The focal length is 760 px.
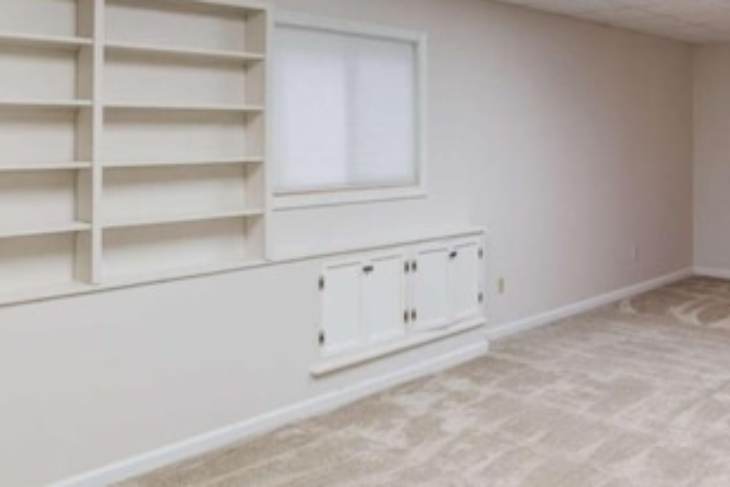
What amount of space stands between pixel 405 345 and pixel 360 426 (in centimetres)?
76

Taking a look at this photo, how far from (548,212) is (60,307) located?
3.79 m

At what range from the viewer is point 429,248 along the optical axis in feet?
15.6

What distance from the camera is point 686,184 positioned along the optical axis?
766cm

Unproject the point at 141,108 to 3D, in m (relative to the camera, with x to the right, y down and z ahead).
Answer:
(-1.00, -0.62, 3.41)

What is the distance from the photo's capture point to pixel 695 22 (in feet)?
19.8

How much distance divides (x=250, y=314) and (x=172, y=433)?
630 millimetres

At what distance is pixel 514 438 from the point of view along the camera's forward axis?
3773 mm

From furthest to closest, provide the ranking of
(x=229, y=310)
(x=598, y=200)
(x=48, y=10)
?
(x=598, y=200)
(x=229, y=310)
(x=48, y=10)

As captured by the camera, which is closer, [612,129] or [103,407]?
[103,407]

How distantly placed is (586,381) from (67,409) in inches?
111

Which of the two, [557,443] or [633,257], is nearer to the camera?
[557,443]

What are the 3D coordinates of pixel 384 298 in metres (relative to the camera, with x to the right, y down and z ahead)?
(0.12, 0.30, 4.49)

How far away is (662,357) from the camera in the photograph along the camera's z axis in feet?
16.4

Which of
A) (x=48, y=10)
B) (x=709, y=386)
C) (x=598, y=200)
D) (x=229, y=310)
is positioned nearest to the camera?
(x=48, y=10)

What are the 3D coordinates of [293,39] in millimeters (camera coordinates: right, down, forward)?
(-391, -1132, 4096)

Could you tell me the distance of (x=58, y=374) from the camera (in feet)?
10.6

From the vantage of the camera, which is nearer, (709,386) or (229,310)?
(229,310)

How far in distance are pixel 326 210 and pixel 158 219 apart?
117 cm

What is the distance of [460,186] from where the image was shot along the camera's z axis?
511cm

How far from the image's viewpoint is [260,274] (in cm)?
387

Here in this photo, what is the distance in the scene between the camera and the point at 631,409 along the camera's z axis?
4.10 meters

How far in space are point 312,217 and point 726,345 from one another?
306cm
